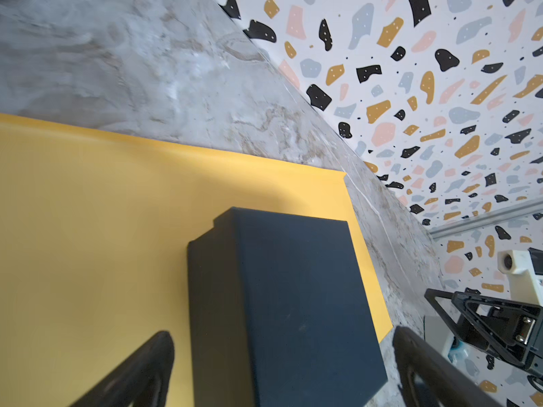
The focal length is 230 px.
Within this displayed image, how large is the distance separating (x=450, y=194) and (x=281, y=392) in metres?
0.748

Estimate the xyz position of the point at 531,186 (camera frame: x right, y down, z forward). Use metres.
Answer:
(0.716, -0.044, 0.582)

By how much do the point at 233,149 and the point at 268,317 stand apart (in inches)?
7.07

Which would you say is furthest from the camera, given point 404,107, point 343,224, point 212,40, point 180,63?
point 404,107

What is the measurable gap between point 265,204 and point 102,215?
0.147 meters

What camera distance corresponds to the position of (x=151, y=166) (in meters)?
0.189

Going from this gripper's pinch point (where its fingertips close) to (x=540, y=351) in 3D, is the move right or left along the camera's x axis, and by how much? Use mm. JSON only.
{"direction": "right", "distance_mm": 275}

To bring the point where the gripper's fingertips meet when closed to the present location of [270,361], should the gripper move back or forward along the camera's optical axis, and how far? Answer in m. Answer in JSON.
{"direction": "forward", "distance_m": 0.022}

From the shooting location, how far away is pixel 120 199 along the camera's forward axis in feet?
0.547

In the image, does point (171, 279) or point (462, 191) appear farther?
point (462, 191)

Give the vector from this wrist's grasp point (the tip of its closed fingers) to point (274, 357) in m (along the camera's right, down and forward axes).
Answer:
(-0.004, 0.022, 0.024)

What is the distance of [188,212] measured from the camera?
19.6cm

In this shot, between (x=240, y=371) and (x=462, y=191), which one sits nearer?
(x=240, y=371)

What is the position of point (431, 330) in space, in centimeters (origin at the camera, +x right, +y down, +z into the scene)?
(32.4, 24.1, 43.2)

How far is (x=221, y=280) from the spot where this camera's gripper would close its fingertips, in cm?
5.9

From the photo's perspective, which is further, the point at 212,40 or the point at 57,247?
the point at 212,40

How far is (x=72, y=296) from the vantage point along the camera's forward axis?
0.134m

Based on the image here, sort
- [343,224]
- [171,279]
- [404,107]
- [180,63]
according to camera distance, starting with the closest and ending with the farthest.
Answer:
[171,279], [343,224], [180,63], [404,107]

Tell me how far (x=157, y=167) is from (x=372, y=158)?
51.6cm

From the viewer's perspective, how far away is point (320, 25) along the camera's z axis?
365 millimetres

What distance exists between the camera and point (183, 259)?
7.08 inches

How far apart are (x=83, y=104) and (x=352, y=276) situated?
0.783 feet

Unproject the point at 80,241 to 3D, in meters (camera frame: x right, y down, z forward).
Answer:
(-0.115, 0.022, 0.145)

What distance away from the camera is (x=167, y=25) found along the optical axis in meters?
0.255

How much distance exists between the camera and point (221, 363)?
0.425ft

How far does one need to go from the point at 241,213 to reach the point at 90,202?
10.1 centimetres

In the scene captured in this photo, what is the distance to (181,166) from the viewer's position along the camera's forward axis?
20.7cm
